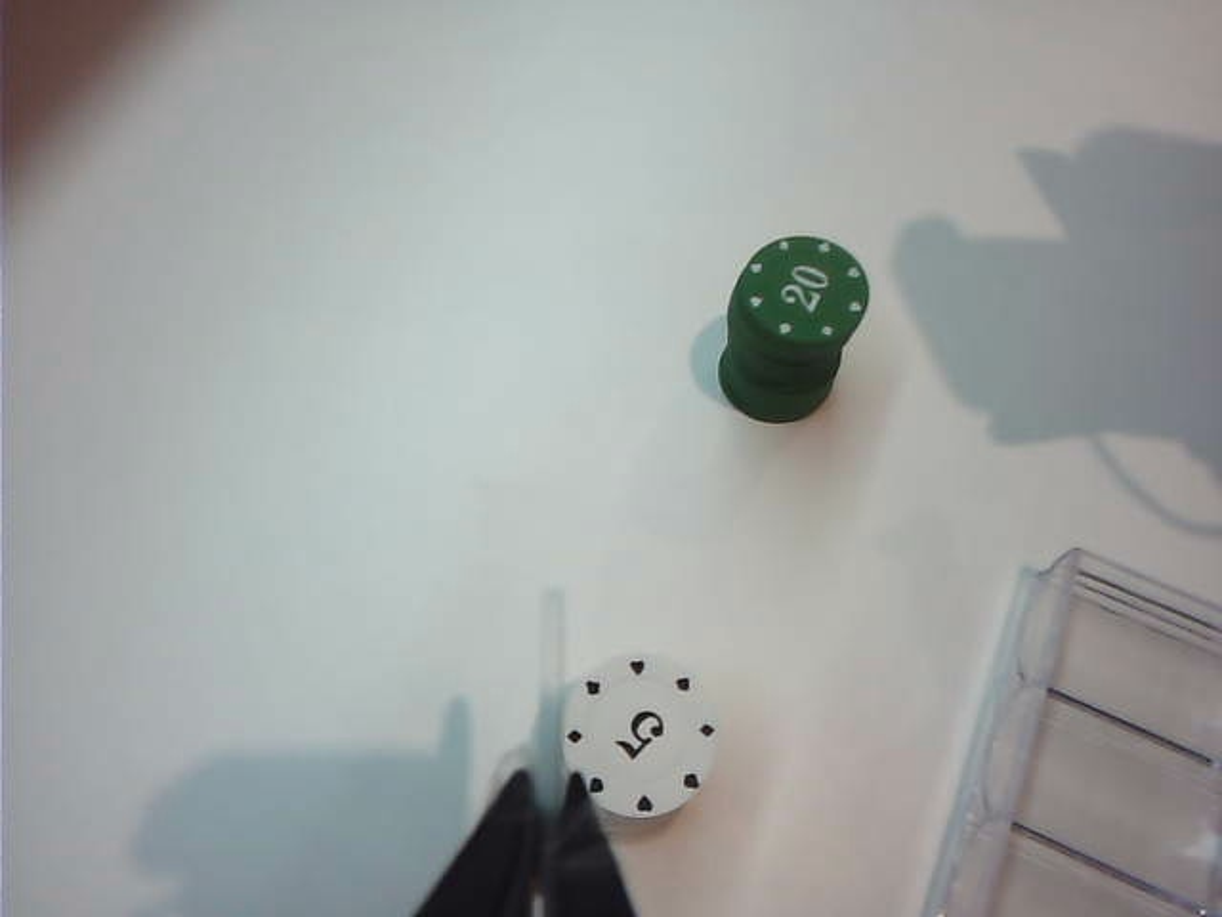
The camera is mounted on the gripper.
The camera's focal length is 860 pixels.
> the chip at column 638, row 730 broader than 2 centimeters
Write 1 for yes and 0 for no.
1
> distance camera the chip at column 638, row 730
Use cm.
21.2 centimeters
